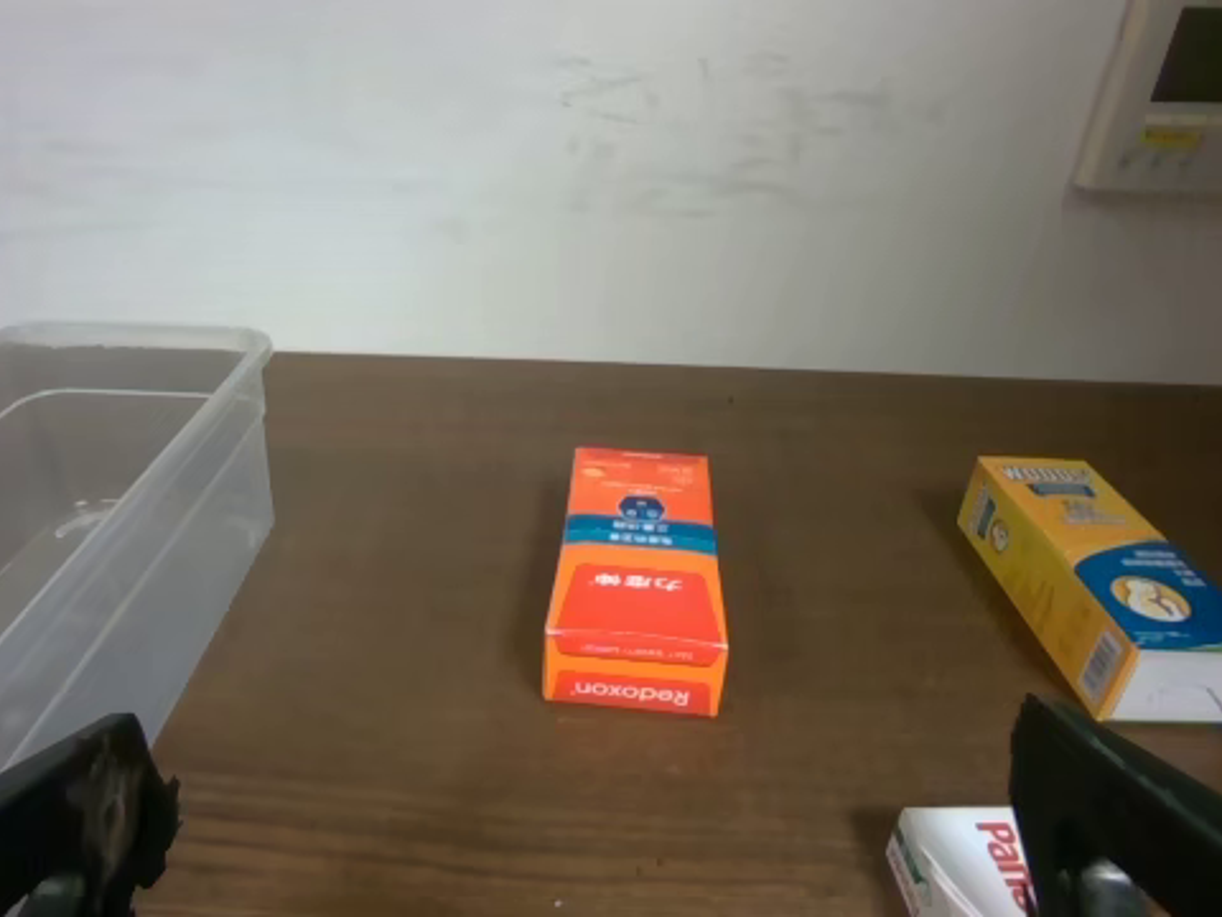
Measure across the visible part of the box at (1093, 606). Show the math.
True span ≈ 7.3 cm
Edges: (1050, 652), (1160, 536)
Span in pixels = √((1160 - 1050)² + (652 - 536)²) = 160 px
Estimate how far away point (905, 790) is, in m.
0.30
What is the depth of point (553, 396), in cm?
57.3
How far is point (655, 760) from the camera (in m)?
0.31
